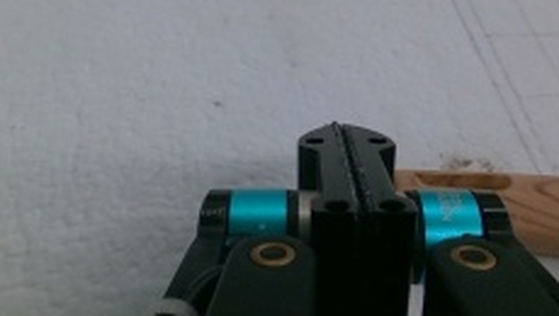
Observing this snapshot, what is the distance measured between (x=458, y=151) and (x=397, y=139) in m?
0.018

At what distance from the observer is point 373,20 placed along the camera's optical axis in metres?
0.155

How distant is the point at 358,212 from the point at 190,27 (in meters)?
0.085

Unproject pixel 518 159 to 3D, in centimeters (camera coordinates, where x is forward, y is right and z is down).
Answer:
(14.3, 6.6, 0.0)

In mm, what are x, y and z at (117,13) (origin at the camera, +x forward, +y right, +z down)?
(133, -41, -37)

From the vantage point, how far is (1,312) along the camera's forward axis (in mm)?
95

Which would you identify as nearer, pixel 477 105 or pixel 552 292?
pixel 552 292

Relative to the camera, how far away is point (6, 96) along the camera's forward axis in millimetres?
115

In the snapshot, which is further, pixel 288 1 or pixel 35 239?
pixel 288 1

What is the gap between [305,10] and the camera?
5.90 inches

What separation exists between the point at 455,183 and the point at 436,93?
0.042 m

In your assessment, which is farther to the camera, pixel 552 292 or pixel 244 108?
pixel 244 108

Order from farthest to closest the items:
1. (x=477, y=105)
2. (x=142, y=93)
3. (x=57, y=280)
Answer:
(x=477, y=105), (x=142, y=93), (x=57, y=280)

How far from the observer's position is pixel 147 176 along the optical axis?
11.4 centimetres

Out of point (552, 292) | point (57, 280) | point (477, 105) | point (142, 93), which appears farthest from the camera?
point (477, 105)

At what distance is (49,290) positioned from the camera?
0.323 feet

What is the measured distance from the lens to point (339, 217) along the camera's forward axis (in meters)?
0.070

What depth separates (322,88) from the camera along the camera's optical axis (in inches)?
5.43

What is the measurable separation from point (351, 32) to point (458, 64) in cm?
3.4

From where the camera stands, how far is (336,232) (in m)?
0.070

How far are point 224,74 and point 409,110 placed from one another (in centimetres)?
5.0

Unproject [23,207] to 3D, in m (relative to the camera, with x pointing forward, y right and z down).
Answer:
(0.105, -0.050, 0.010)

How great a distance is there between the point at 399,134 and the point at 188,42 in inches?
2.34
